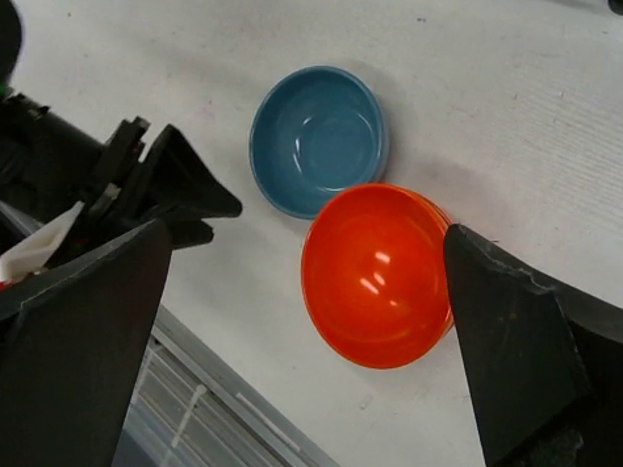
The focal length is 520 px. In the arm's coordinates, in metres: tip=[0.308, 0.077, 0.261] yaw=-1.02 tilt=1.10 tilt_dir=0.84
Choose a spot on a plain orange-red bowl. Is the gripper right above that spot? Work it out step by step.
Plain orange-red bowl: pixel (372, 259)
Going straight down, the gripper lands at: (484, 244)
Gap right in the picture ≈ -0.062 m
Gap up in the picture ≈ -0.010 m
Picture right, in the arm's axes = (cos(yaw), sin(yaw)) = (cos(-1.02), sin(-1.02)) = (0.523, -0.852)
Picture up, in the arm's axes = (-sin(yaw), cos(yaw)) = (0.852, 0.523)
Move = gap right * picture right + gap up * picture up = -0.062 * (0.523, -0.852) + (-0.010) * (0.852, 0.523) = (-0.041, 0.048) m
Goal = tip + move = (0.308, 0.077) + (-0.041, 0.048) = (0.267, 0.125) m
Length of the move = sqrt((-0.041)^2 + 0.048^2) = 0.063 m
Lined up (within 0.02 m)? 0.063 >= 0.02, so no
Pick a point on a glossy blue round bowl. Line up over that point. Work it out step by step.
Glossy blue round bowl: pixel (320, 134)
Going straight down, the gripper lands at: (484, 244)
Gap right in the picture ≈ -0.131 m
Gap up in the picture ≈ 0.091 m
Picture right, in the arm's axes = (cos(yaw), sin(yaw)) = (cos(-1.02), sin(-1.02)) = (0.523, -0.852)
Picture up, in the arm's axes = (-sin(yaw), cos(yaw)) = (0.852, 0.523)
Move = gap right * picture right + gap up * picture up = -0.131 * (0.523, -0.852) + 0.091 * (0.852, 0.523) = (0.009, 0.159) m
Goal = tip + move = (0.308, 0.077) + (0.009, 0.159) = (0.317, 0.236) m
Length of the move = sqrt(0.009^2 + 0.159^2) = 0.159 m
Lined up before moving (within 0.02 m)? 0.159 >= 0.02, so no
